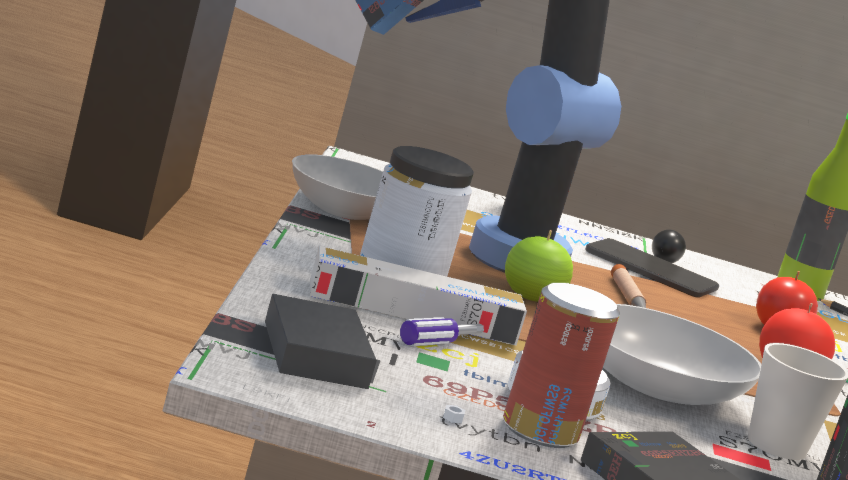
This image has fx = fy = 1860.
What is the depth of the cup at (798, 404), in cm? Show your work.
Real span ≈ 6.5 cm
Edge pixels: (756, 390), (827, 414)
Apparent span = √((827 - 756)² + (414 - 390)²) = 75 px
Distance = focal length × real span / apparent span = 1860 × 6.5 / 75 = 161.2 cm
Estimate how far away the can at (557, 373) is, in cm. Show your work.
Real span ≈ 13.2 cm
Edge pixels: (535, 443), (585, 288)
Apparent span = √((585 - 535)² + (443 - 288)²) = 163 px
Distance = focal length × real span / apparent span = 1860 × 13.2 / 163 = 150.6 cm
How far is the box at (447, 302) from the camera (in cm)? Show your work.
Real span ≈ 20.1 cm
Edge pixels: (312, 270), (523, 321)
Apparent span = √((523 - 312)² + (321 - 270)²) = 217 px
Distance = focal length × real span / apparent span = 1860 × 20.1 / 217 = 172.3 cm
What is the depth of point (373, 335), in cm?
165.1
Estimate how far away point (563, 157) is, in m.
1.926
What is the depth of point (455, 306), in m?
1.710
